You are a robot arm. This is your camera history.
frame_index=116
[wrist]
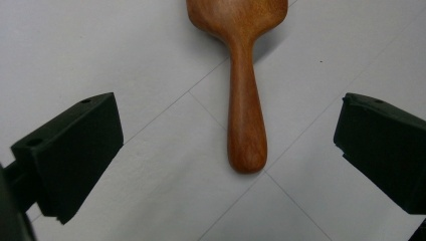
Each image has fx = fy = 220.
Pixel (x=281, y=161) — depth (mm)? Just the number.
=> 175
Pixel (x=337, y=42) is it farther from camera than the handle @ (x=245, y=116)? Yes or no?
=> yes
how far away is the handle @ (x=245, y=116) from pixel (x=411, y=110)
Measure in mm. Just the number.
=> 151
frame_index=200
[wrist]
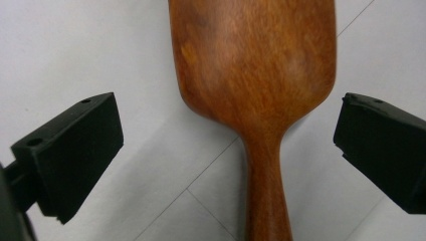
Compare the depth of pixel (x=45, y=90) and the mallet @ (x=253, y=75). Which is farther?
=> pixel (x=45, y=90)
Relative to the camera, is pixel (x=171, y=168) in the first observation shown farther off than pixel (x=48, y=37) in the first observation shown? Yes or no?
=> no
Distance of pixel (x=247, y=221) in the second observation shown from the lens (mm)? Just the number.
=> 119
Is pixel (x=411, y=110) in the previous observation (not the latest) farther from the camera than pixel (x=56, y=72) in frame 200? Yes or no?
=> yes
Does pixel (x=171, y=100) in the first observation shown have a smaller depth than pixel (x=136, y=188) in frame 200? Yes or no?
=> no
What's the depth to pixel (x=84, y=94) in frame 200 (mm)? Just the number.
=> 140
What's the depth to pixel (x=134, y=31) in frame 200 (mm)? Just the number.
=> 144
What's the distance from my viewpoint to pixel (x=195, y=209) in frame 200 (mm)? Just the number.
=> 136
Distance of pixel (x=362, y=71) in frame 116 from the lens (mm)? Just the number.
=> 196
